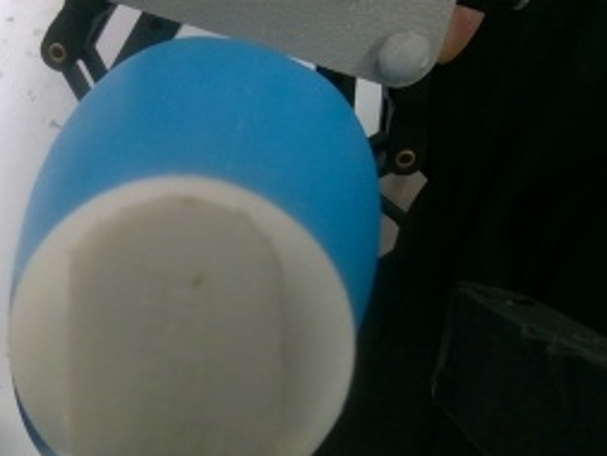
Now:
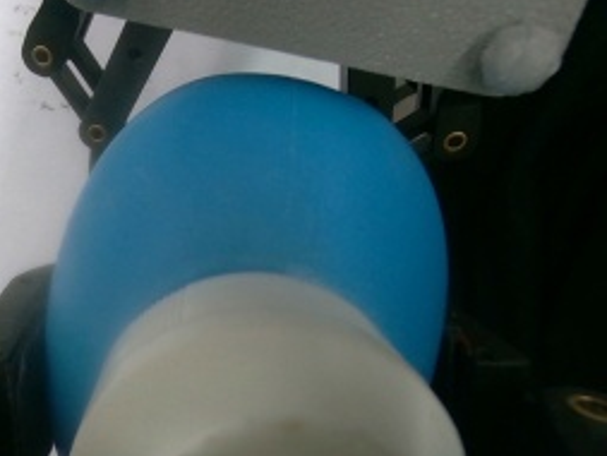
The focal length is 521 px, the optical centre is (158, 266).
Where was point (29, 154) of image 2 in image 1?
[34, 168]
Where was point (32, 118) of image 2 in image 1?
[40, 135]
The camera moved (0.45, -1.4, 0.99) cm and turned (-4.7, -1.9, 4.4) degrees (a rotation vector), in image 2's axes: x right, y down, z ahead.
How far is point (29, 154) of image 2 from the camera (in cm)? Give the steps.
Same point in image 1: (34, 168)
Lens distortion: small
Corrected for the turn = (34, 168) rotated by (4.7, 1.9, -4.4) degrees = (41, 133)
Shift in y = 133 - 154 = -21 px
Pixels from centre = 133 - 266 = -133 px
Depth = (focal length * move down - pixels from centre * move ahead) / shift = (521 * (-1.4) - (-133) * 0.99) / (-21) = (-729.4 - (-131.67)) / (-21) = -597.73 / (-21) = 28.5 cm
